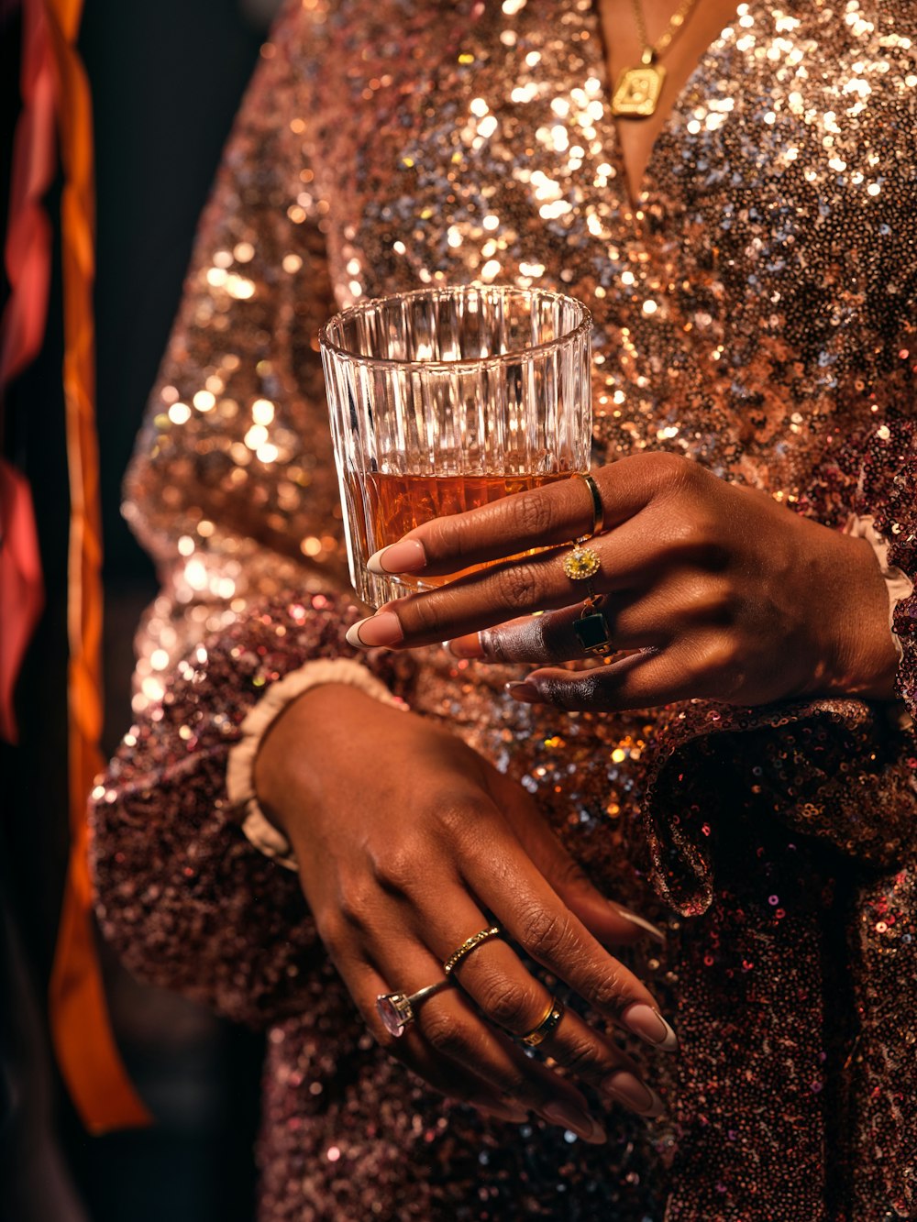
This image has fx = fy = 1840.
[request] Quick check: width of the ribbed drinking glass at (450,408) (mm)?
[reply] 89 millimeters
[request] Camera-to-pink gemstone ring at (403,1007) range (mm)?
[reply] 564 millimeters
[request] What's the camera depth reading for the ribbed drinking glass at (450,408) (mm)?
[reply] 524 millimeters
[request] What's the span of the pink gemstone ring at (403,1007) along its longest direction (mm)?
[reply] 24 millimeters
